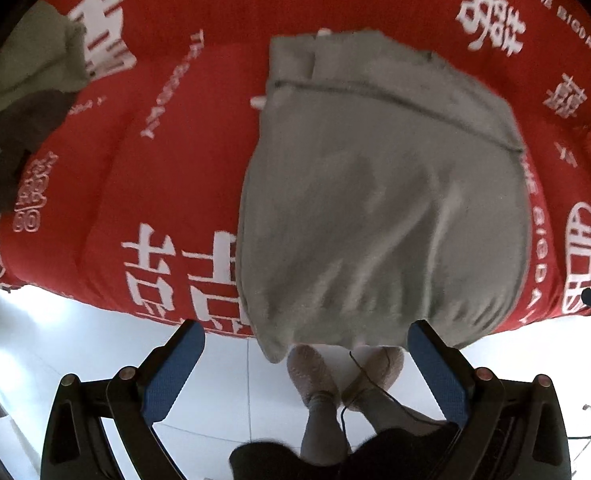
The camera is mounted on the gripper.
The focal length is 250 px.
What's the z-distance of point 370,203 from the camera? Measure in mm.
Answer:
237 mm
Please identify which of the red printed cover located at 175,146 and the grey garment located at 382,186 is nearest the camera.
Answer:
the grey garment
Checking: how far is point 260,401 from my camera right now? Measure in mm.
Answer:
710 mm
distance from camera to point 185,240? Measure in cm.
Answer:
25.9 cm
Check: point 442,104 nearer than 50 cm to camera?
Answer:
yes
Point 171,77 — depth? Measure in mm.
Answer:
330 mm
